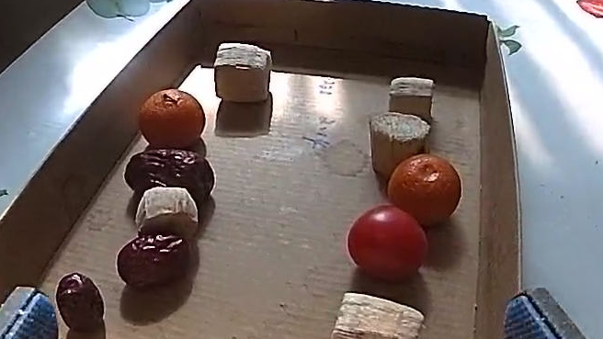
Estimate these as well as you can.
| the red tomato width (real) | 3.4 cm |
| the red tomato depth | 22.0 cm |
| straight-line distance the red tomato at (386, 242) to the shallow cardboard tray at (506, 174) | 6.8 cm |
